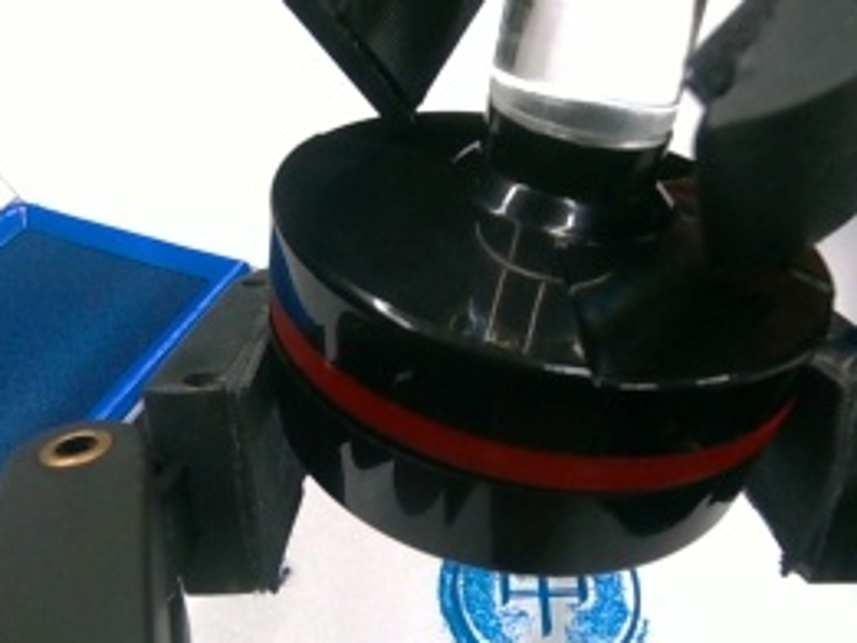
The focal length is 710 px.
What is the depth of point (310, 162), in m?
0.06
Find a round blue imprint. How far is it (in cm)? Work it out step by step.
Position in the image: (549, 631)
Edges: (449, 625), (643, 632)
Span in pixels = √((643 - 449)² + (632 - 625)²) = 194 px
True span ≈ 3.9 cm
Depth = focal length · true span / span in pixels = 710 · 3.9 / 194 = 14.3 cm
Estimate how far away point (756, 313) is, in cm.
6.1
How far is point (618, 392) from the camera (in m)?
0.05
